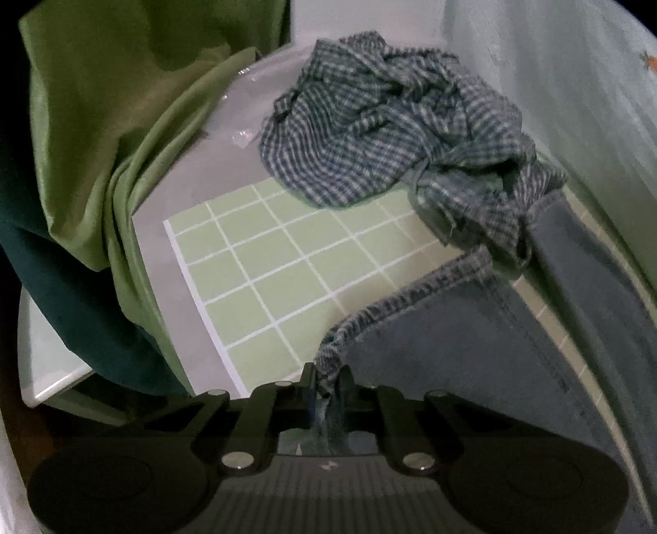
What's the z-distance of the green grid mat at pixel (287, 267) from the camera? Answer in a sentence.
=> The depth at the green grid mat at pixel (287, 267) is 22.6 cm.
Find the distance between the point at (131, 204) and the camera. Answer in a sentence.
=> Looking through the camera, the point at (131, 204) is about 23.7 cm away.
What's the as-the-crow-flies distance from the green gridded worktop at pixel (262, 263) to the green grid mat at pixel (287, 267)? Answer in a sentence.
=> A straight line from the green gridded worktop at pixel (262, 263) to the green grid mat at pixel (287, 267) would be 1.9 cm long.
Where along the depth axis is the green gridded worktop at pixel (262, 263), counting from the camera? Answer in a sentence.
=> Judging by eye, the green gridded worktop at pixel (262, 263) is 22.5 cm from the camera.
